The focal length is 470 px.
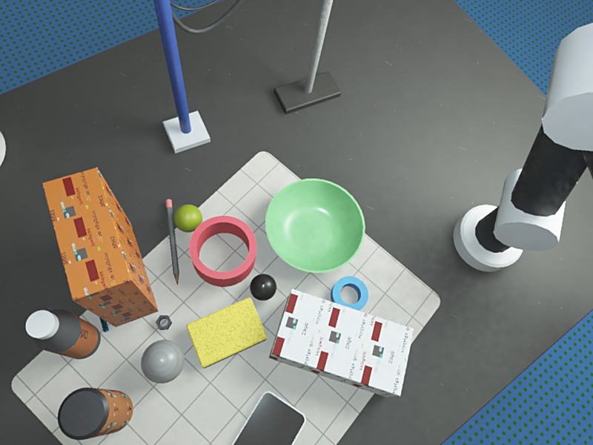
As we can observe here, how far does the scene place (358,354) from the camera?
625 mm

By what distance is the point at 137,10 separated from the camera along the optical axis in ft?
6.193

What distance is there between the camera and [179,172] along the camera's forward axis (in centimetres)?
76.5

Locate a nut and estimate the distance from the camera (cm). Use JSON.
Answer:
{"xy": [160, 319], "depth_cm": 66.9}

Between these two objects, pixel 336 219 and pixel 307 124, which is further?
pixel 307 124

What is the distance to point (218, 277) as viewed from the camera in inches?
26.00

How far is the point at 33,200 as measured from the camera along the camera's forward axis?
72.0 cm

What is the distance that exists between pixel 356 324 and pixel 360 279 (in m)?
0.108

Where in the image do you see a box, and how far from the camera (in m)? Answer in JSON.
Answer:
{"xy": [342, 344], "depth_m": 0.627}

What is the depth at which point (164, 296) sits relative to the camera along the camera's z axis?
68.9 centimetres

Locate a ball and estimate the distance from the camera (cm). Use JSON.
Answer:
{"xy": [263, 287], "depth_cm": 67.1}

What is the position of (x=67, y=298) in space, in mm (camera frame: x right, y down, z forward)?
(-329, 109, 674)

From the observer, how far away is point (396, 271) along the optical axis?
0.745 m

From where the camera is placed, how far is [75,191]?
0.536m

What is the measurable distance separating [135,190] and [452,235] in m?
0.524

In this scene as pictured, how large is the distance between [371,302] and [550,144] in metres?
0.341

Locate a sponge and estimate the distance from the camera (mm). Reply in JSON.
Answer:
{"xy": [226, 332], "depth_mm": 656}

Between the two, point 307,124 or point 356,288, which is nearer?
point 356,288

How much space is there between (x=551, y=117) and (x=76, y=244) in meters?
0.502

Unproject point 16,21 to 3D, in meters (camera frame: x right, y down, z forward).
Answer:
(-1.079, -0.773, 1.802)

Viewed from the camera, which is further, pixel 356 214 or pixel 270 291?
pixel 356 214
